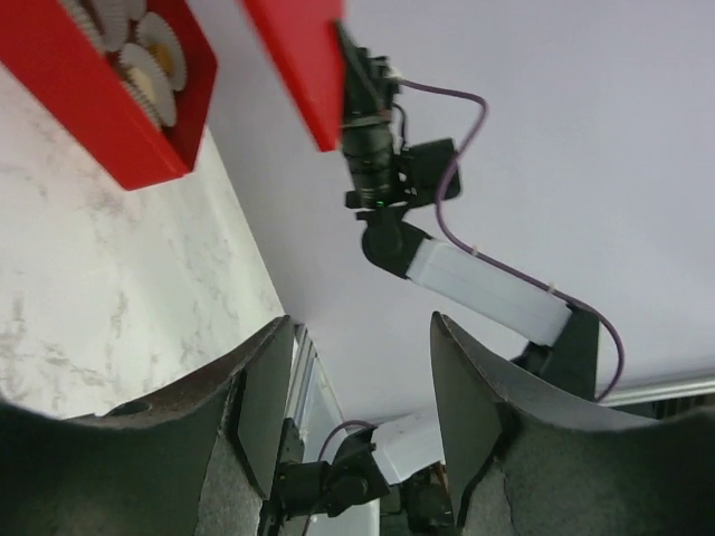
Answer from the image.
Q1. Please identify which of the box at pixel (124, 134) and the point at (28, 274) is nearest the camera.
A1. The point at (28, 274).

Q2. How far apart are the box at pixel (124, 134) and the point at (698, 313) in real space, point to point?
A2. 91.9 centimeters.

Q3. What is the direct line distance between the point at (28, 274) and the point at (120, 228)?
A3. 10.2 centimeters.

Q4. State how much farther from the camera the point at (194, 111) is than the point at (120, 228).
A4. 7.6 centimeters.

Q5. How long would a straight line from the point at (303, 480) to the point at (533, 255) be?
A5. 49.4 centimeters.

